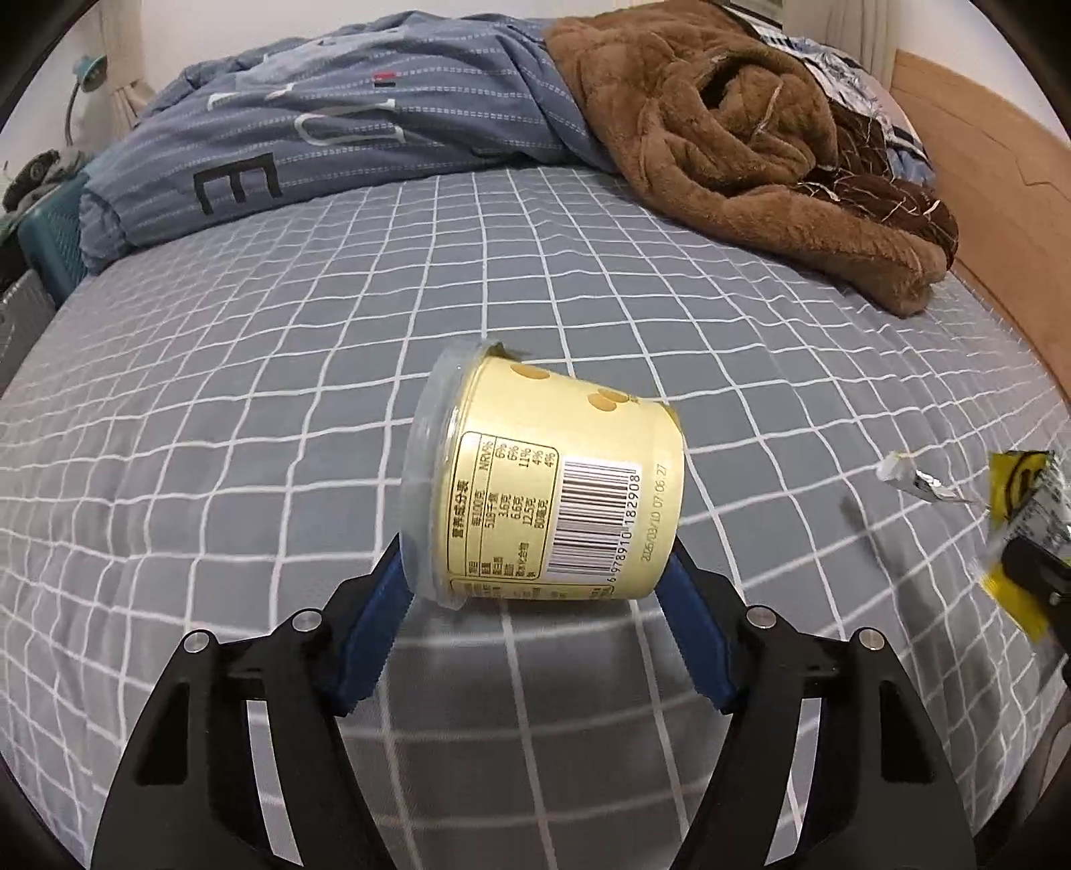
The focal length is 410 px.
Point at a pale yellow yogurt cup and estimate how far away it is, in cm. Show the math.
Location: (544, 484)
Edge pixels: (404, 465), (680, 506)
Size in pixels = √((680 - 404)² + (506 - 465)²) = 279 px
Physical size ≈ 7.1 cm
Depth = focal length · physical size / size in pixels = 410 · 7.1 / 279 = 10.4 cm
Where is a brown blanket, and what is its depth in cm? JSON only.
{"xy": [719, 128], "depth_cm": 35.4}
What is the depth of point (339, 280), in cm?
31.0
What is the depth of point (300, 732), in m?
0.04
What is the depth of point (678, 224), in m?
0.42
